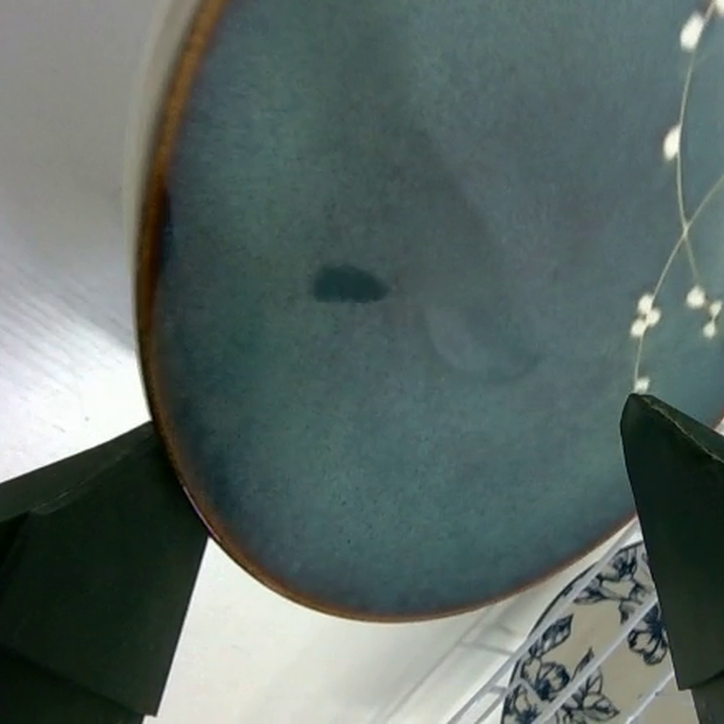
Suppose you stand behind the camera facing the same way. Which shoulder, right or left, is the white floral plate near (581, 634) closer to?
=> right
If this photo were printed mirror-reversed across a two-page spread, which page would the white floral plate near (581, 634) be on, right or left?
=> left
